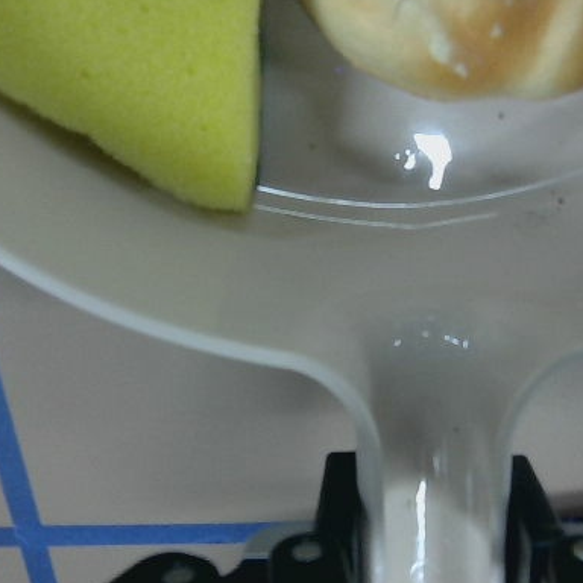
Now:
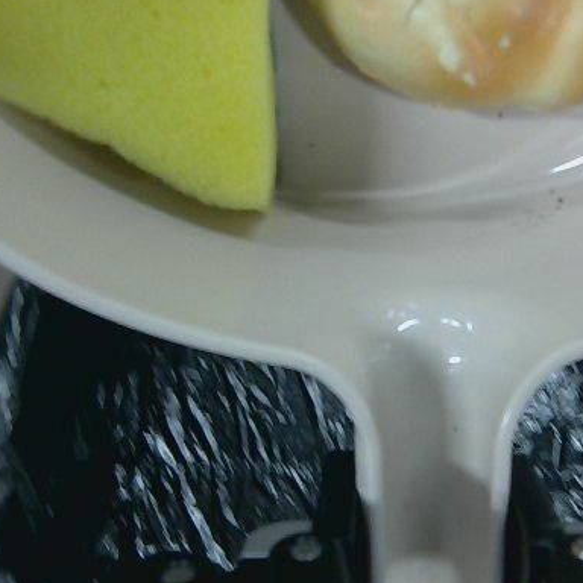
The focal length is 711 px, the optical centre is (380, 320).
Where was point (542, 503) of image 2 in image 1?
on the gripper
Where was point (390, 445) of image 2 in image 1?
moved
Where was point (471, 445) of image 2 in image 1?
moved
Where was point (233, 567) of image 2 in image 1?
on the gripper
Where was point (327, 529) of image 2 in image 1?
on the gripper
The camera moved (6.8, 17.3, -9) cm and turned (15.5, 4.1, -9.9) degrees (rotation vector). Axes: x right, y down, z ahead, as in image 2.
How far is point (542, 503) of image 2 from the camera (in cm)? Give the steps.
In image 1: it moves with the camera, so can't triangulate
Depth by eye ≈ 12.9 cm
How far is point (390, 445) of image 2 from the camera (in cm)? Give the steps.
In image 1: it moved, so can't triangulate
Depth by eye ≈ 14.0 cm
